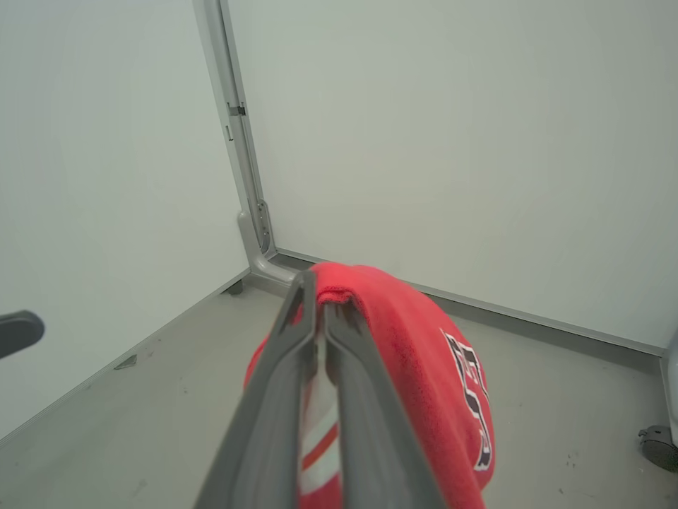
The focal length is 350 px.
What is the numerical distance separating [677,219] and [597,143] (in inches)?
6.70

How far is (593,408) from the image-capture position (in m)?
0.652

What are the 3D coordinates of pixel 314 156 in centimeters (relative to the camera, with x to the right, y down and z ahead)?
(-6.2, -24.3, 85.9)

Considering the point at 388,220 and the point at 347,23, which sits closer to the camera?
the point at 347,23

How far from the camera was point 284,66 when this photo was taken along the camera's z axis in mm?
784

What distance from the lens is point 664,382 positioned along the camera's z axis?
62.3 cm

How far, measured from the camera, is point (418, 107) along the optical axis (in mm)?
685

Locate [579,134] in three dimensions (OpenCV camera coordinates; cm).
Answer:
(38.4, -19.2, 58.1)

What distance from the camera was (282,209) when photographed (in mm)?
1004

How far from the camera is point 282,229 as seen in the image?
1.045 meters

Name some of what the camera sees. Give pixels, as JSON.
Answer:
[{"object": "cloth", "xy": [414, 340]}]

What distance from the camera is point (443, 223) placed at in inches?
30.36

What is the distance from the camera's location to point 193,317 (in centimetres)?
95.5

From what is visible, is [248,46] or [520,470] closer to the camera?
[520,470]

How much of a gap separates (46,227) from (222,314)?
0.495 m

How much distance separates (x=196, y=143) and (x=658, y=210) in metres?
0.864

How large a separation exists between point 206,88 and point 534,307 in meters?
0.851

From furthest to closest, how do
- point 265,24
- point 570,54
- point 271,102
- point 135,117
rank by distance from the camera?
point 271,102, point 265,24, point 135,117, point 570,54
